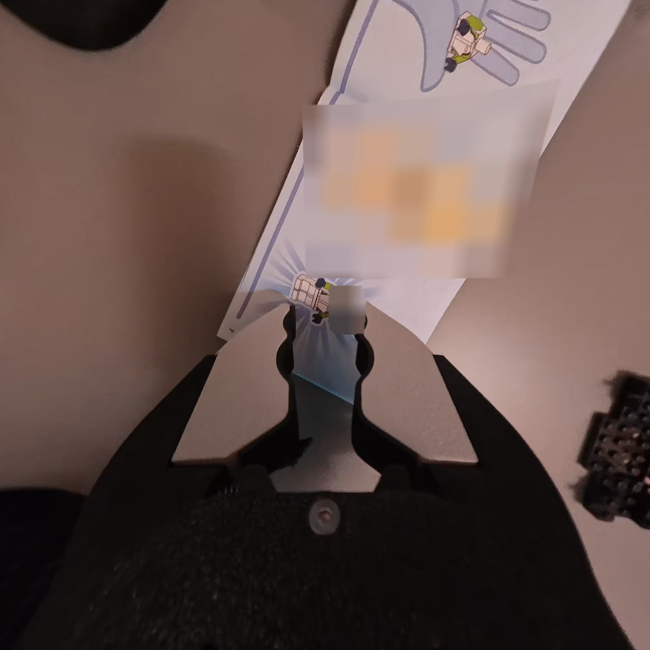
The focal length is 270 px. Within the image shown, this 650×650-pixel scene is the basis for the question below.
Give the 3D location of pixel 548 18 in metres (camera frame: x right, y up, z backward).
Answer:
(0.102, 0.141, -0.125)

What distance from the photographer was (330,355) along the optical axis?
0.500ft

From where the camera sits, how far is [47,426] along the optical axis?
165mm

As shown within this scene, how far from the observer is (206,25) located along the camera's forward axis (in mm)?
131

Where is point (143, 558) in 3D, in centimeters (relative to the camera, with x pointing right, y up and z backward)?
(-3.0, -3.8, -4.4)

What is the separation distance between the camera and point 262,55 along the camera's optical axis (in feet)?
0.43

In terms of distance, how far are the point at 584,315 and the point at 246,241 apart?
183 millimetres

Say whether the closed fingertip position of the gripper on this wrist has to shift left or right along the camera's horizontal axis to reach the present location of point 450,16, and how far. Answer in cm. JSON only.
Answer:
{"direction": "right", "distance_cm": 5.8}

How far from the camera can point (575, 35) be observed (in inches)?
4.94

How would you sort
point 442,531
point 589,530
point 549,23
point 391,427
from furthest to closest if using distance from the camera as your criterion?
point 589,530 > point 549,23 > point 391,427 > point 442,531

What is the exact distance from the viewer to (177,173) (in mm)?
141

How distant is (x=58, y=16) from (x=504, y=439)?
23.9cm

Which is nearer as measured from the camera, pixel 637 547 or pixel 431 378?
pixel 431 378

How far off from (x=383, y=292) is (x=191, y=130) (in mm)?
128

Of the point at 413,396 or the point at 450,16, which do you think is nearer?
the point at 413,396

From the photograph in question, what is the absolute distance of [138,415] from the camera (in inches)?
6.38

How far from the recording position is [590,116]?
130 mm

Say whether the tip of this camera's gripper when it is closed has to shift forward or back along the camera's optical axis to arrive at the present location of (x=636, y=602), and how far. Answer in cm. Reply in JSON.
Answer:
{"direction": "forward", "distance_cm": 2.3}

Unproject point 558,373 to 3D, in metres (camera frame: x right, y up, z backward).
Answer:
(0.127, -0.027, -0.149)

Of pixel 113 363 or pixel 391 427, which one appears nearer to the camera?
pixel 391 427

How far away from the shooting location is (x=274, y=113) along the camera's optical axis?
13.6 centimetres

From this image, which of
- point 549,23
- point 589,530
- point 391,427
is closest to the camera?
point 391,427

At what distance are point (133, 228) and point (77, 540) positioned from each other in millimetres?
145

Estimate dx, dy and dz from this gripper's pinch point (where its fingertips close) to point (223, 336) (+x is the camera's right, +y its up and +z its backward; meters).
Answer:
(-0.057, -0.015, -0.009)

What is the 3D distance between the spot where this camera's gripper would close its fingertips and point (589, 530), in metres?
0.20

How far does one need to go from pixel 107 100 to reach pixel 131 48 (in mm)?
27
